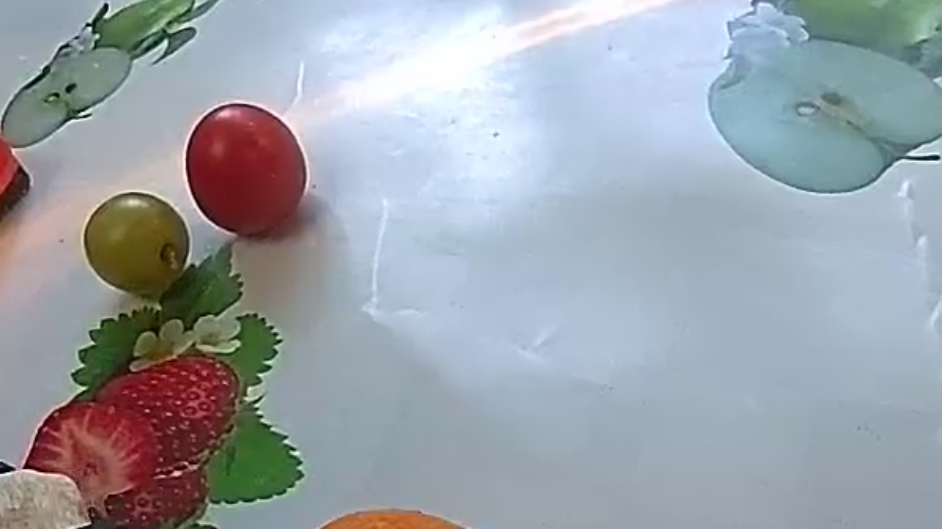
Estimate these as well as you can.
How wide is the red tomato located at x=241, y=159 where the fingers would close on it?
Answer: Approximately 3.0 cm.
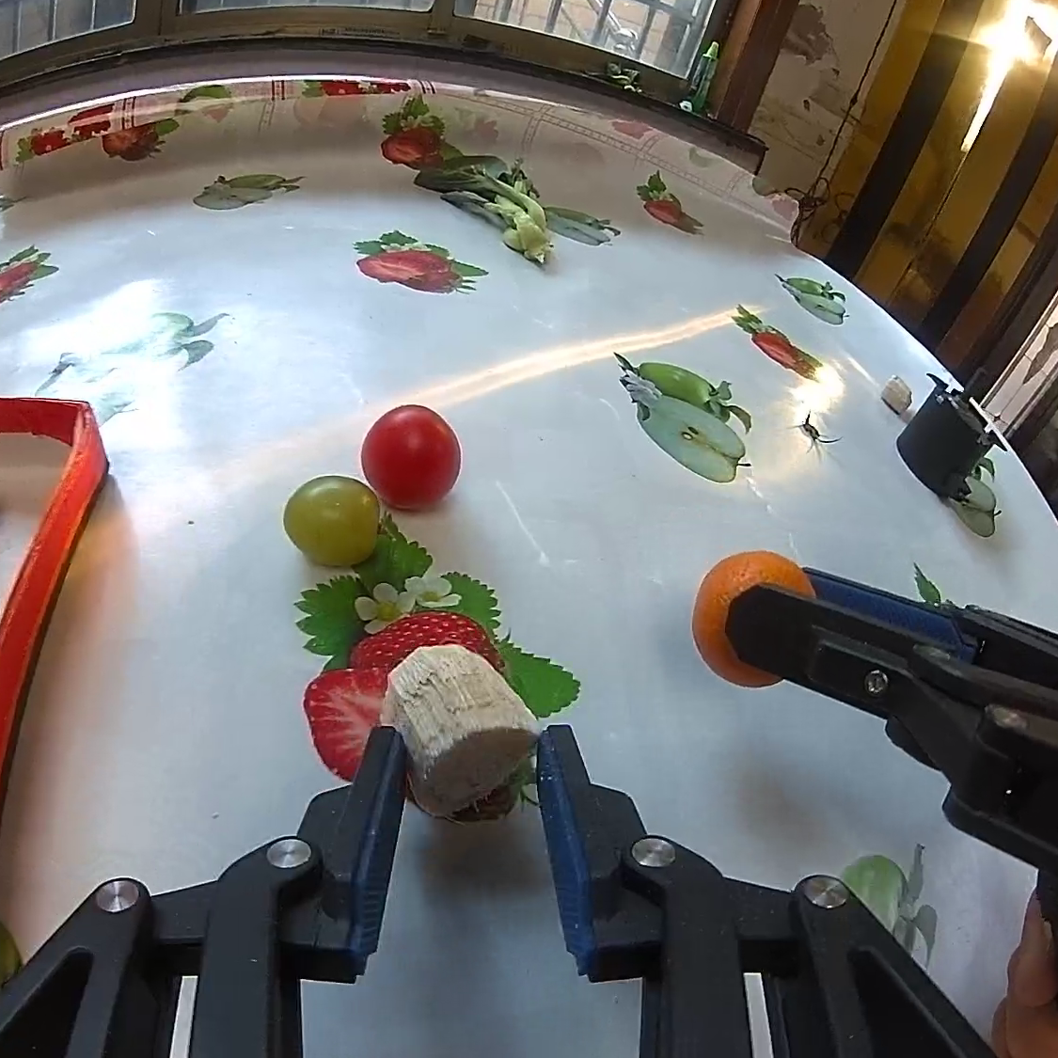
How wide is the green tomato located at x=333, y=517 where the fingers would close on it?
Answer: Approximately 2.7 cm.
